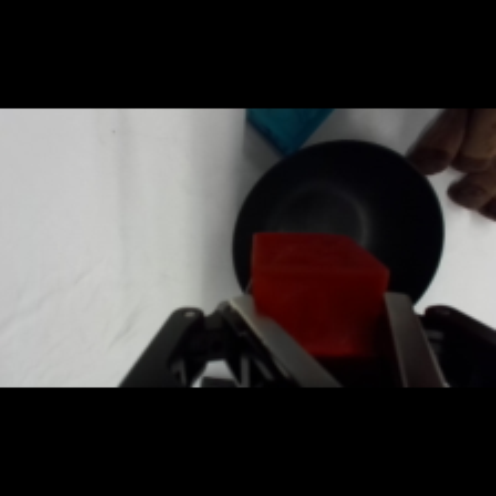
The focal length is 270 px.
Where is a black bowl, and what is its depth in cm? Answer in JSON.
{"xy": [368, 193], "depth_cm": 26.4}
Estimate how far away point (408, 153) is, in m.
0.261
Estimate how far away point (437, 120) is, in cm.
24.9
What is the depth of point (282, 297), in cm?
10.3
